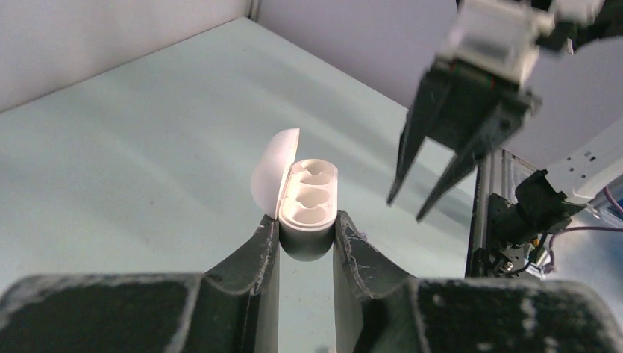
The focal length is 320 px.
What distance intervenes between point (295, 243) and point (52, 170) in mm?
440

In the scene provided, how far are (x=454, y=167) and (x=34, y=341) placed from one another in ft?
0.88

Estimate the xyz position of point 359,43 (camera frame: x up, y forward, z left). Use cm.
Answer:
(34.5, 83.0, -12.4)

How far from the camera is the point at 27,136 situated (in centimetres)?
43.7

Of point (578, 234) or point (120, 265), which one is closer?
point (120, 265)

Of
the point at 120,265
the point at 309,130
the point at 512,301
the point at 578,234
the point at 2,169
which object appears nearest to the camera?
the point at 512,301

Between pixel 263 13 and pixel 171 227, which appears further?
pixel 263 13

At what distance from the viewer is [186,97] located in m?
0.58

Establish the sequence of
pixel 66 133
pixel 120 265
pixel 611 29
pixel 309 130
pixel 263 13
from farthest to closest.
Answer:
pixel 263 13
pixel 309 130
pixel 66 133
pixel 120 265
pixel 611 29

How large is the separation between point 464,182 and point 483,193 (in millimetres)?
46

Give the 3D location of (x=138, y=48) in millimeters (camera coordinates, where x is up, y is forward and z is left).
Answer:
(243, 609, 329)

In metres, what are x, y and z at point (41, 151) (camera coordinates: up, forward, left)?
(0.034, 0.429, 0.361)

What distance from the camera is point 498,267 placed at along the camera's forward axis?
543mm

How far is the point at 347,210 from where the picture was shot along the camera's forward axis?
0.53 m

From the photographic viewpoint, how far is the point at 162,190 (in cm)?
44.9

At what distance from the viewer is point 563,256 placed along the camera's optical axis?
0.63 m

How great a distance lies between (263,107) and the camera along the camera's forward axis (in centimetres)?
63.6

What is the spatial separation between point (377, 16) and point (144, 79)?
0.54 meters

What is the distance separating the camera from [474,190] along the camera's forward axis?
0.68 meters

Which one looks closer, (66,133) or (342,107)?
(66,133)

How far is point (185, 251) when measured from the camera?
0.40 m

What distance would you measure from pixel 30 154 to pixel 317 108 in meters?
0.48

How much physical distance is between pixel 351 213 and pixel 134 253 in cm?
31.6
